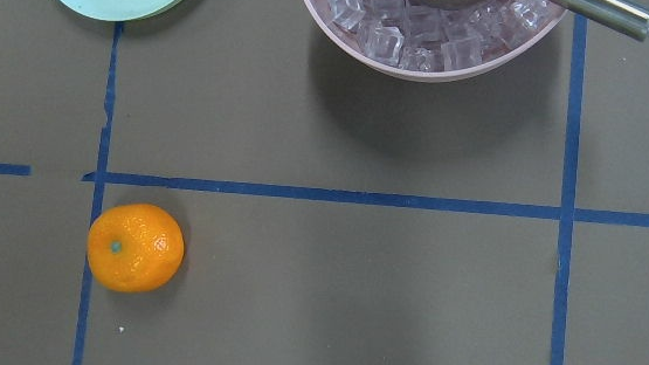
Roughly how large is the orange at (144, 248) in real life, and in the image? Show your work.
True span ≈ 7.4 cm
Opposite edges: (87, 248), (184, 248)
Apparent span = 184 - 87 = 97 px
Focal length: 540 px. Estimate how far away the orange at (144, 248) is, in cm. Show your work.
Depth = focal length * true span / apparent span = 540 * 7.4 / 97 = 41.2 cm
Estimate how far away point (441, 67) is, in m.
0.389
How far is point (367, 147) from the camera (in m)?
0.452
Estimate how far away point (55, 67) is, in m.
0.506
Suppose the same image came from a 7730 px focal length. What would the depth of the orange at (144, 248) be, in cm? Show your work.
Depth = focal length * true span / apparent span = 7730 * 7.4 / 97 = 589.7 cm
